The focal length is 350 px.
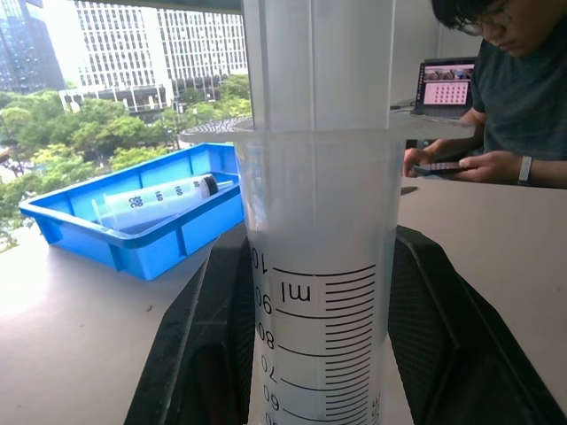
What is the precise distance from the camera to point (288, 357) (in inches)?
3.29

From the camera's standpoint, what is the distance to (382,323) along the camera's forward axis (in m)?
0.085

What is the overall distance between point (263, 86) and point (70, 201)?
17.23 inches

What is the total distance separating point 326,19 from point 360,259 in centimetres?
4.7

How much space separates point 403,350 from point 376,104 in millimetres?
54

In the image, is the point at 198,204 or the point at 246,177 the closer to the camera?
the point at 246,177

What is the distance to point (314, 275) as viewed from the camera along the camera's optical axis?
0.074m

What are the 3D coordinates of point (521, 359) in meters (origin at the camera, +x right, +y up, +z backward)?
(0.040, -0.024, -0.059)

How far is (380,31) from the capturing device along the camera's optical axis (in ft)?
0.207

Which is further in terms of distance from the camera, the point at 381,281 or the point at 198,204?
the point at 198,204

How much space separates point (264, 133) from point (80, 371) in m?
0.240

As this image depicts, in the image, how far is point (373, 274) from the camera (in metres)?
0.077

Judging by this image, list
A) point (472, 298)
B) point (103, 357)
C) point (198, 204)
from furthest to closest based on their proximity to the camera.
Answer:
point (198, 204) → point (103, 357) → point (472, 298)

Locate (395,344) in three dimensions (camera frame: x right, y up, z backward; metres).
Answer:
(0.027, -0.032, -0.085)

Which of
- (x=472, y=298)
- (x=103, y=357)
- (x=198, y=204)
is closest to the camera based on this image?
(x=472, y=298)

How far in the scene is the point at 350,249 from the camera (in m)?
0.073

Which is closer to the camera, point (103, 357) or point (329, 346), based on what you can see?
point (329, 346)

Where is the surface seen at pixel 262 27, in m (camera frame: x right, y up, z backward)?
(-0.004, 0.035, -0.064)

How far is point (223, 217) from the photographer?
392mm

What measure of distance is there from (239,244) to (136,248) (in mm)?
249

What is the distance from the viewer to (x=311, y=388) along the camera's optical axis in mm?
85

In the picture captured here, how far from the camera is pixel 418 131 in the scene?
0.069m

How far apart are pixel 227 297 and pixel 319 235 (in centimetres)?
2.2
